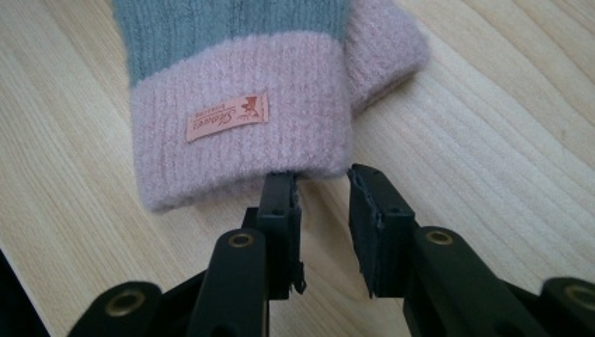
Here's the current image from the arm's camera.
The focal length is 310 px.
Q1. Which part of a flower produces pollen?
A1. The anther, part of the stamen

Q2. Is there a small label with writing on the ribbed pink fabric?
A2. Yes, there is.

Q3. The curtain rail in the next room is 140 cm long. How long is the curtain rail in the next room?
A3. 140 cm

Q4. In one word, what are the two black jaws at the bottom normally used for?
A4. Gripping

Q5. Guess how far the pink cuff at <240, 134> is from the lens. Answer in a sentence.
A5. The camera is separated from the pink cuff at <240, 134> by 4.2in.

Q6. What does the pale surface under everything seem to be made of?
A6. It looks like wood or a wood-effect laminate.

